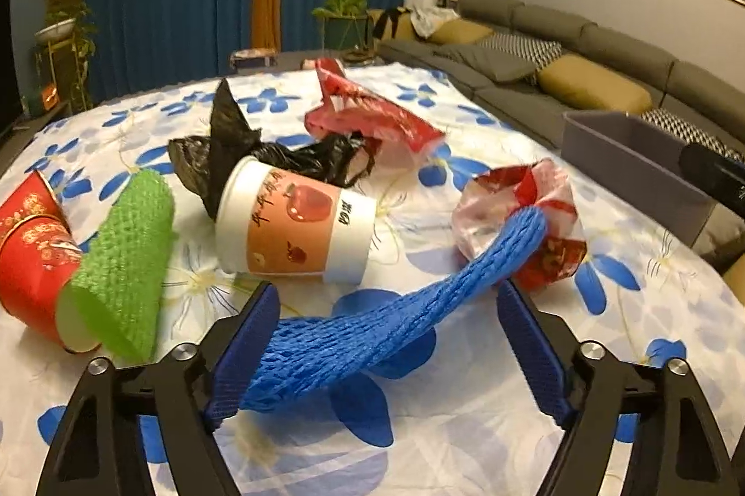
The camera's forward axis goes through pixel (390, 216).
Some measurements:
Question: Estimate the camera-relative 3D coordinates of the apple-print paper cup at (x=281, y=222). Units: metres. Axes: x right, y up, z backward.
Answer: (-0.052, -0.011, -0.156)

